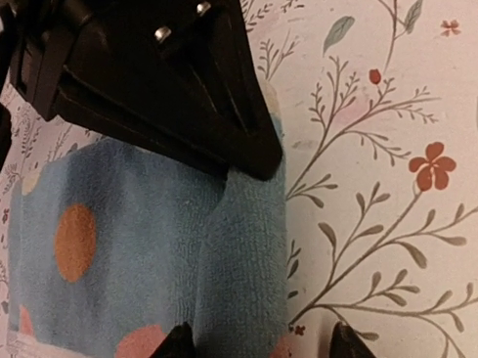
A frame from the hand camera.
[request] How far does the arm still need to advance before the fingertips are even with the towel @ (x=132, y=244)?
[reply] 0.065 meters
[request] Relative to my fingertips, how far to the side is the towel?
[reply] Left 0.066 meters
